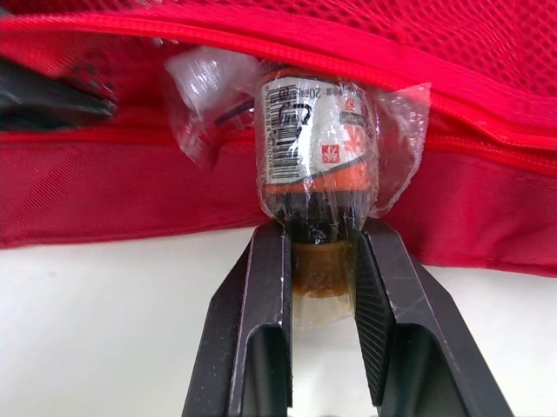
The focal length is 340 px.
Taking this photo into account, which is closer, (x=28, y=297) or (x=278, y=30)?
(x=278, y=30)

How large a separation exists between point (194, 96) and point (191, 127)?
0.033 feet

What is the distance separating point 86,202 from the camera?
0.105 meters

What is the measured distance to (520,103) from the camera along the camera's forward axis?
0.100m

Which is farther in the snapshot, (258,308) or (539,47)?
(539,47)

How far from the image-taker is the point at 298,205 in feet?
0.255

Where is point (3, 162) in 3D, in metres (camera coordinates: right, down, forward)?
(-0.083, -0.014, 0.100)

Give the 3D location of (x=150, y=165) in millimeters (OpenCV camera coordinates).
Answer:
(-40, -14, 105)

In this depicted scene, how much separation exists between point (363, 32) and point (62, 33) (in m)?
0.067

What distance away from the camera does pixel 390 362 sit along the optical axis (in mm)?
62

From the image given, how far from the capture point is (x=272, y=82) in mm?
79

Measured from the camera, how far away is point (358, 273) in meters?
0.078

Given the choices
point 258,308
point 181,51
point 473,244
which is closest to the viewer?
point 258,308

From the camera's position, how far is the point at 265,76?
0.081m

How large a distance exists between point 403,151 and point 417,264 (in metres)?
0.032

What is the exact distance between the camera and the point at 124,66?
0.085 meters

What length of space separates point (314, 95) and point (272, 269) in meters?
0.040

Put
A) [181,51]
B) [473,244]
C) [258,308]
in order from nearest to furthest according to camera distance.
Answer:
[258,308]
[181,51]
[473,244]

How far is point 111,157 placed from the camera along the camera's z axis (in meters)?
0.104

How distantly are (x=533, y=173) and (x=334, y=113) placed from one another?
0.217 ft

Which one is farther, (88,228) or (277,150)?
(88,228)

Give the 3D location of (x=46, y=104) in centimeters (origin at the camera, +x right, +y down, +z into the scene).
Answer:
(-5.3, -2.4, 7.6)

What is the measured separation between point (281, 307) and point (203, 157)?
0.060 metres
